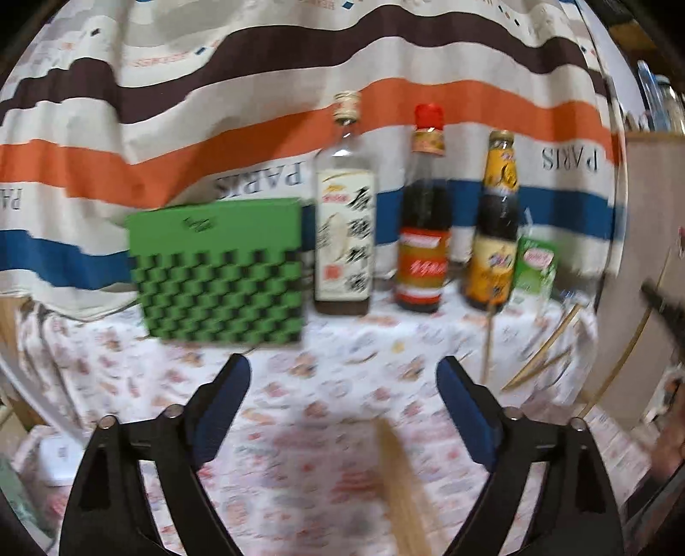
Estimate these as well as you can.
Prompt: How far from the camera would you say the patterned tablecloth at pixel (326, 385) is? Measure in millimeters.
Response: 297 millimeters or so.

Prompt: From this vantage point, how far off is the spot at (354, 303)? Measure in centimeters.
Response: The depth is 30 centimeters.

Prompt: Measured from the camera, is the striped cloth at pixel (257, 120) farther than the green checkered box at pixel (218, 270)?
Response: yes

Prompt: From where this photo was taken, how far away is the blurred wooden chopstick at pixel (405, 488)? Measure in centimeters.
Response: 22 centimeters.

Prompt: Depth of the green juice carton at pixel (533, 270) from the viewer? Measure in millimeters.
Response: Around 309 millimeters.

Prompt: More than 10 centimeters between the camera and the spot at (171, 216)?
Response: yes

